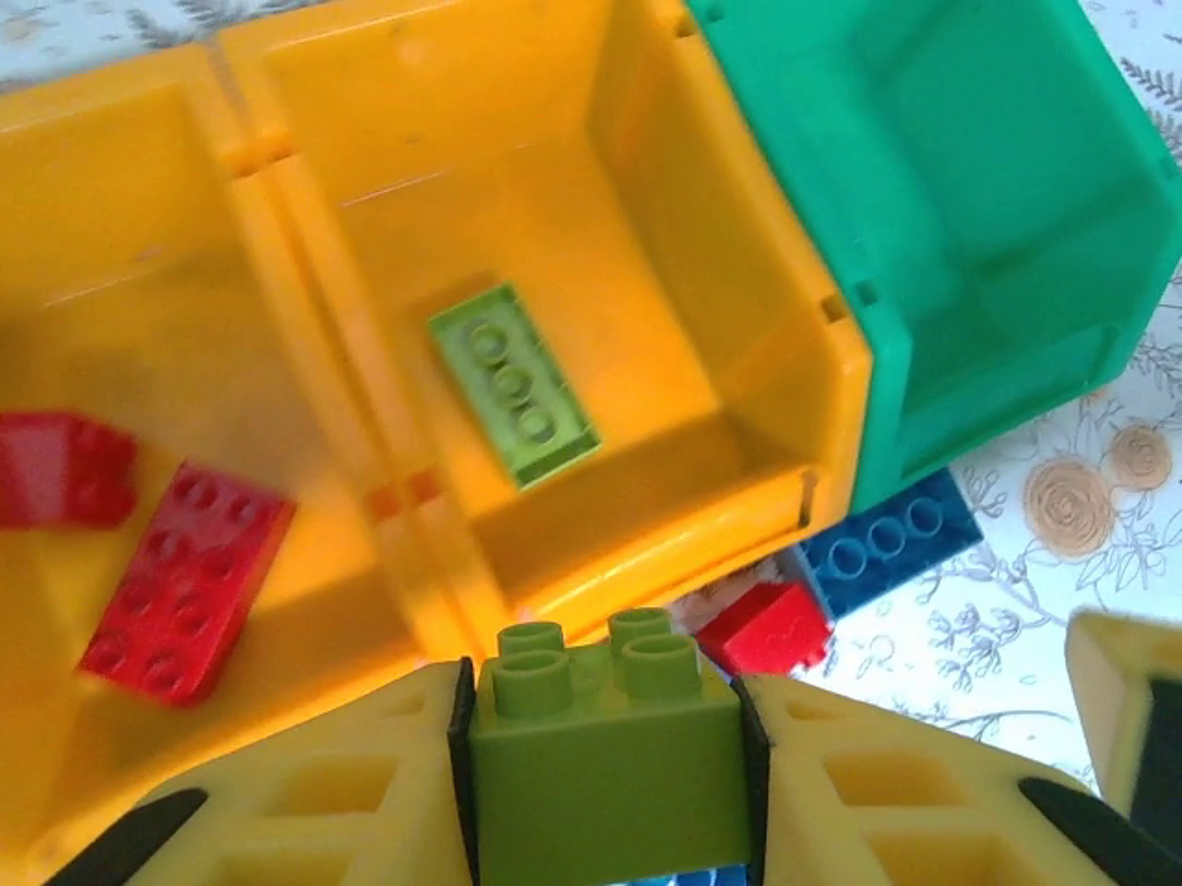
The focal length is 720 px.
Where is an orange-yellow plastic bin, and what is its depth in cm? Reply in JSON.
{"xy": [551, 148], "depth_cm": 26.5}
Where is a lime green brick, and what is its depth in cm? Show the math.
Position in the image: (604, 742)
Opposite edges: (473, 759), (742, 737)
Size in pixels = √((742 - 473)² + (759 - 737)²) = 270 px
Physical size ≈ 2.9 cm
Depth = focal length · physical size / size in pixels = 720 · 2.9 / 270 = 7.7 cm
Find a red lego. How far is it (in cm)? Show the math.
Position in the image: (174, 617)
Opposite edges: (138, 692), (239, 482)
Size in pixels = √((239 - 138)² + (692 - 482)²) = 233 px
Physical size ≈ 6.2 cm
Depth = focal length · physical size / size in pixels = 720 · 6.2 / 233 = 19.2 cm
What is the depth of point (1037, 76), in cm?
23.4
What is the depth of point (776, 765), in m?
0.070
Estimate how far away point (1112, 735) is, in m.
0.138
